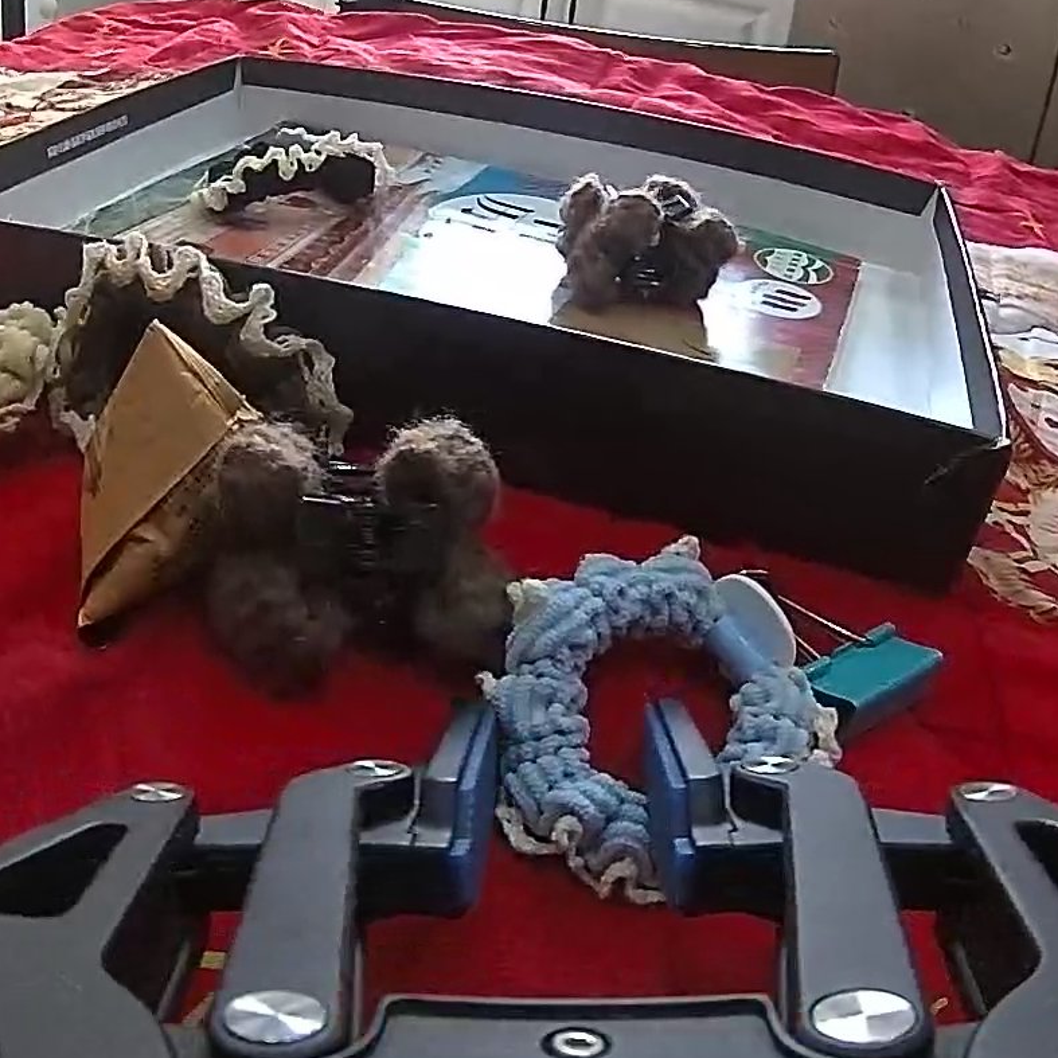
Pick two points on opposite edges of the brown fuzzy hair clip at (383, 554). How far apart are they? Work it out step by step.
Actual span: about 5.1 cm
Opposite edges: (213, 559), (494, 552)
Span in pixels = sqrt((494 - 213)^2 + (559 - 552)^2) = 281 px
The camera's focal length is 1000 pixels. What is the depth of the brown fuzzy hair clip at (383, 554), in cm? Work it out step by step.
Depth = focal length * actual span / span in pixels = 1000 * 5.1 / 281 = 18.1 cm
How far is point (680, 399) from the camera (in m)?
0.209
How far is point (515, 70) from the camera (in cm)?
57.4
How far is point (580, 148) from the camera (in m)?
0.397
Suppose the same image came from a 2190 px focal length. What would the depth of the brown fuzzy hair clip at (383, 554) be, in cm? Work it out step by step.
Depth = focal length * actual span / span in pixels = 2190 * 5.1 / 281 = 39.7 cm
